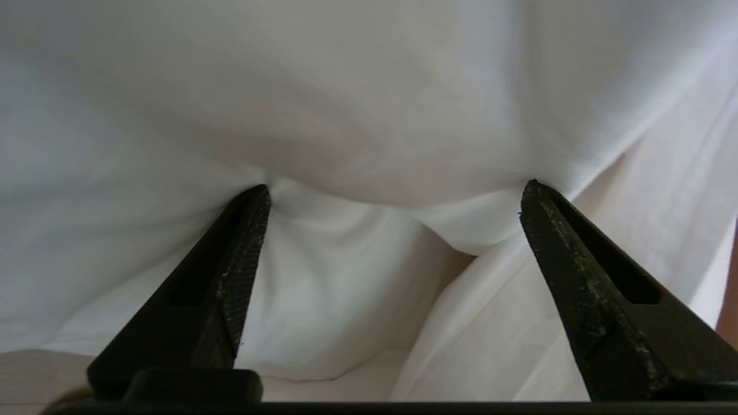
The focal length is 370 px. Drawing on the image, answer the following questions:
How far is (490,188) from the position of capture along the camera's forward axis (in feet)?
0.420

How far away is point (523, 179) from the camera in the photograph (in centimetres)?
12.4
